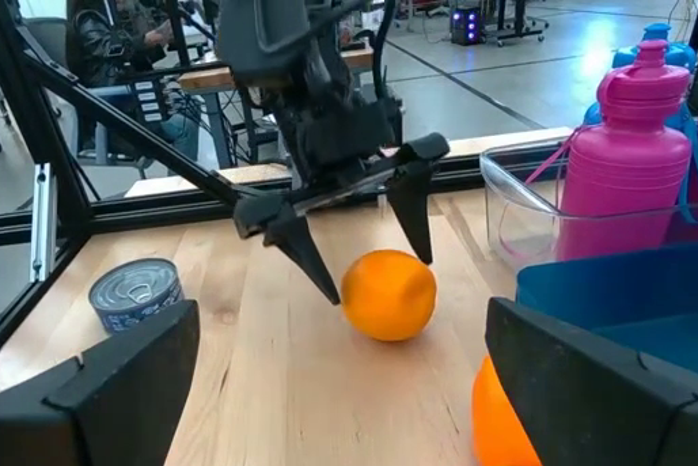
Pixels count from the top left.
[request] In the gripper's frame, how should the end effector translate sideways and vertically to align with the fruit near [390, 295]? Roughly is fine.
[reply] right 5 centimeters, then down 10 centimeters
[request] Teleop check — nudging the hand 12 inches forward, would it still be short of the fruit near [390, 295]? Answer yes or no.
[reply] no
